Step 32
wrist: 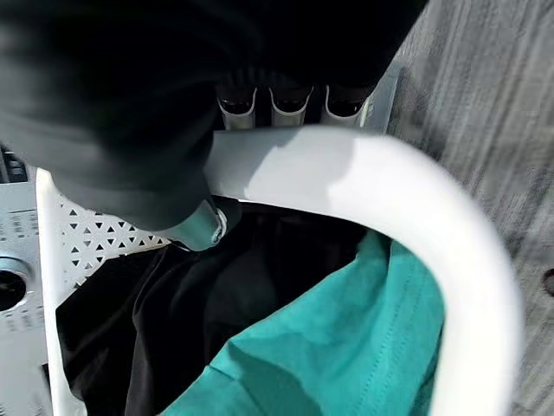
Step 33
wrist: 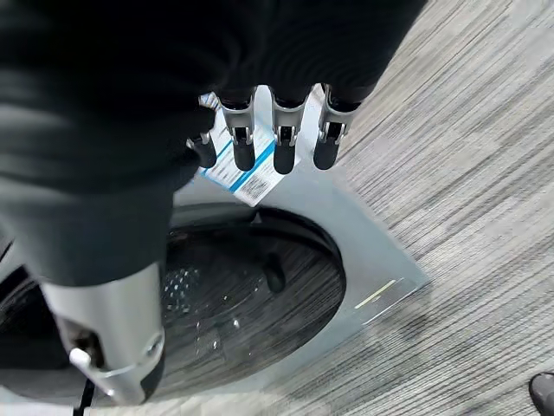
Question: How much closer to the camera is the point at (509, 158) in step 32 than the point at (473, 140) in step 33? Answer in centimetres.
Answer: 14.9 cm

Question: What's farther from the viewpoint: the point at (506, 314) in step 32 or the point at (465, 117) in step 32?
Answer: The point at (465, 117) in step 32

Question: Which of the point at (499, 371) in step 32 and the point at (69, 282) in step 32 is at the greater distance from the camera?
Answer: The point at (69, 282) in step 32

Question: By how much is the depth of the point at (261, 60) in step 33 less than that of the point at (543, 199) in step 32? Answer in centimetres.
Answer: 41.5 cm

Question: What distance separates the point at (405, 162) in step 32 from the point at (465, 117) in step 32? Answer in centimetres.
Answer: ~61.7 cm

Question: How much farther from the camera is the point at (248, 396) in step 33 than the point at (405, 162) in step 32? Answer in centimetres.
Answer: 68.1 cm

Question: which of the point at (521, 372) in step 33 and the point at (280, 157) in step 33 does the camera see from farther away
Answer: The point at (521, 372) in step 33

